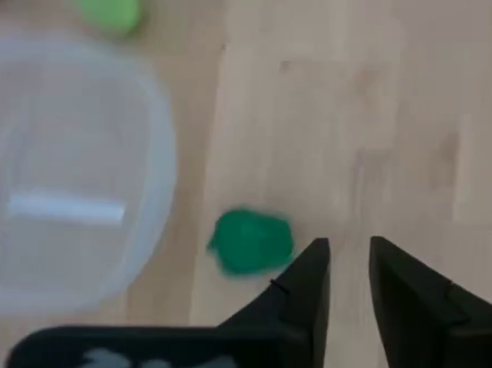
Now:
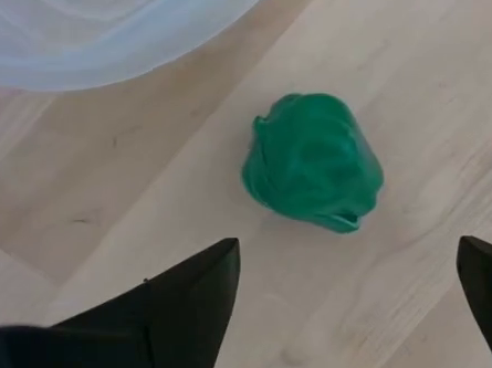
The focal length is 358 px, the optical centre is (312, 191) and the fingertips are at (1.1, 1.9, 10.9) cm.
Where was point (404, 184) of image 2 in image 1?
[315, 214]
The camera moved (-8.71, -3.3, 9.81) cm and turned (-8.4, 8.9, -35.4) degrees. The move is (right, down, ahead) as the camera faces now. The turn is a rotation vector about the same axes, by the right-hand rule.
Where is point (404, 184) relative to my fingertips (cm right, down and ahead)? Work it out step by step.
In image 1: (315, 214)
Lens distortion: small
With the camera's turn undone = (315, 214) rotated by (8.4, -8.9, 35.4) degrees = (264, 145)
Disparity in x = 264 - 404 = -140 px
Pixels from centre = 264 - 312 = -48 px
Depth = (focal length × move right - pixels from centre × move ahead) / disparity = (358 × (-8.71) - (-48) × 9.81) / (-140) = (-3118.18 - (-470.88)) / (-140) = -2647.3 / (-140) = 18.9 cm
Right of the camera = (x - centre x) × depth / focal length = (404 - 312) × 18.9 / 358 = 4.9 cm
Down from the camera = (y - centre y) × depth / focal length = (184 - 191) × 18.9 / 358 = -0.4 cm
From the fingertips = (right, down, depth) - fingertips = (4.9, -0.4, 18.9) - (1.1, 1.9, 10.9) = (3.8, -2.3, 8.0) cm
If I closed now, would that point be between the fingertips? no
